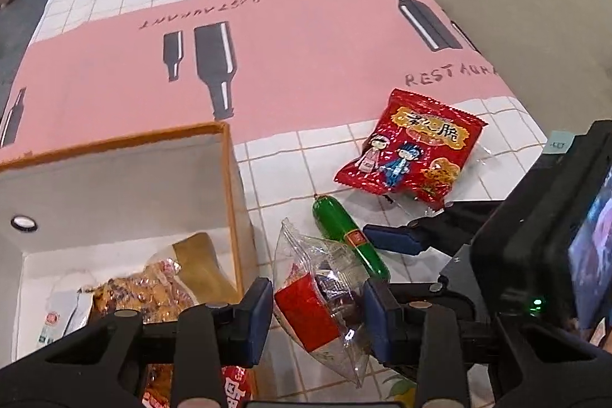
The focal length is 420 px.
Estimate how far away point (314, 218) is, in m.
0.323
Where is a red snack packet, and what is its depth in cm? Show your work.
Location: (421, 142)
Endpoints: (373, 131), (457, 175)
Apparent span = √((457 - 373)² + (175 - 131)²) = 95 px
Physical span ≈ 7.4 cm
Distance = focal length · physical span / apparent span = 420 · 7.4 / 95 = 32.7 cm
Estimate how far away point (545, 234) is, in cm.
10.5
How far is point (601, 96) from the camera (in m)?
0.434
